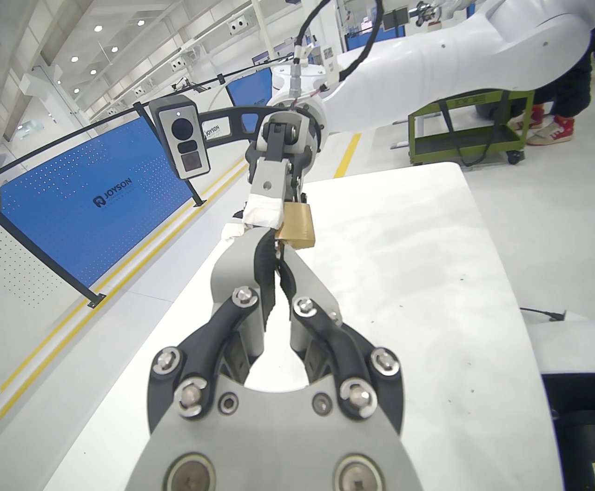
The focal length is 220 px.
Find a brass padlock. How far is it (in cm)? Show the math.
Position in the image: (296, 230)
Endpoints: (281, 225), (313, 225)
Size in the image = 313 - 281 = 32 px
Actual size ≈ 2.1 cm
Depth = focal length × actual size / size in the image = 220 × 2.1 / 32 = 14.4 cm
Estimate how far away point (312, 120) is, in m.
0.219
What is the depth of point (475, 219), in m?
0.382
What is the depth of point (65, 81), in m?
3.728
